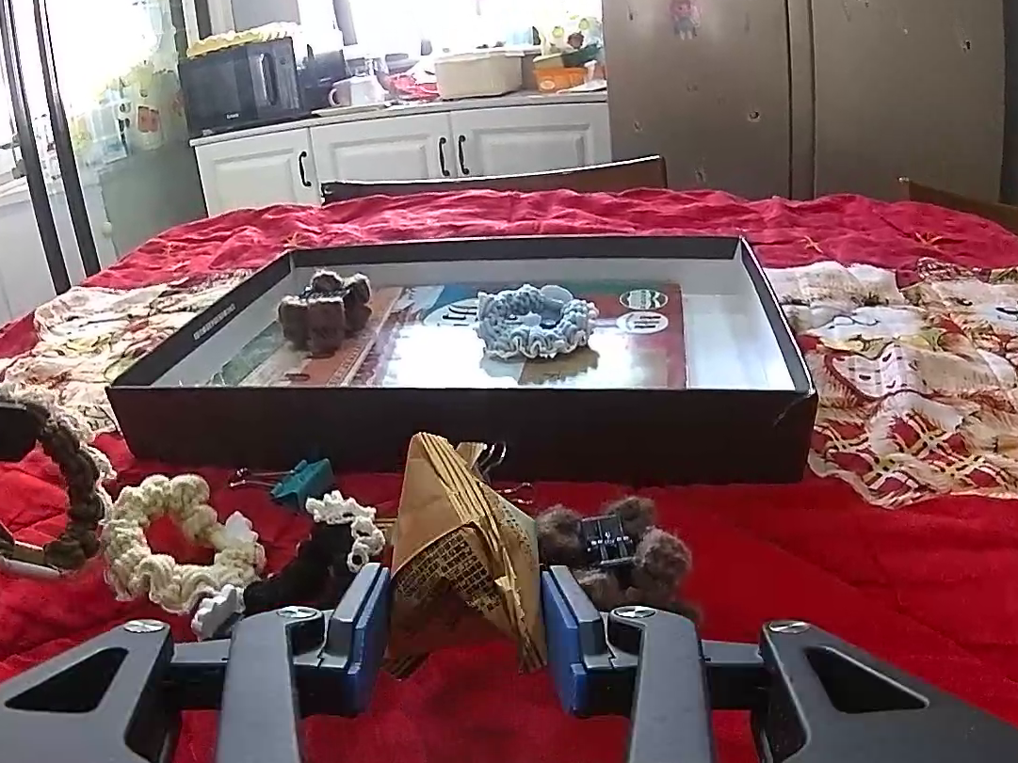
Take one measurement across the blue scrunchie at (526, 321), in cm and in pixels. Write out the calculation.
True size ≈ 6.3 cm
Edge pixels: (477, 322), (595, 322)
Apparent size = 595 − 477 = 118 px
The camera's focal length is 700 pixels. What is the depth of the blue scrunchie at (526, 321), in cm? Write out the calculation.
Depth = focal length × true size ÷ apparent size = 700 × 6.3 ÷ 118 = 37.4 cm
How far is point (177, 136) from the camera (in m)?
2.126
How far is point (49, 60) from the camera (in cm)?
153.1
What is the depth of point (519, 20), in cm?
199.7
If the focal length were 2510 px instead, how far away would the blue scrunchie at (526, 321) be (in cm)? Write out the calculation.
Depth = focal length × true size ÷ apparent size = 2510 × 6.3 ÷ 118 = 134.0 cm
